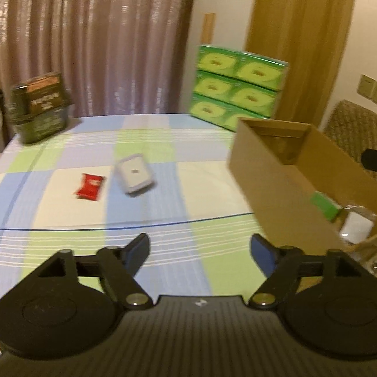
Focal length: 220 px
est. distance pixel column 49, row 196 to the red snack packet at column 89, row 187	0.093 metres
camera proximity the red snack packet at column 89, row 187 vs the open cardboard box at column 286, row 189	The open cardboard box
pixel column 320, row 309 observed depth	0.048 metres
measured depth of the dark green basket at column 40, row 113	0.454 metres
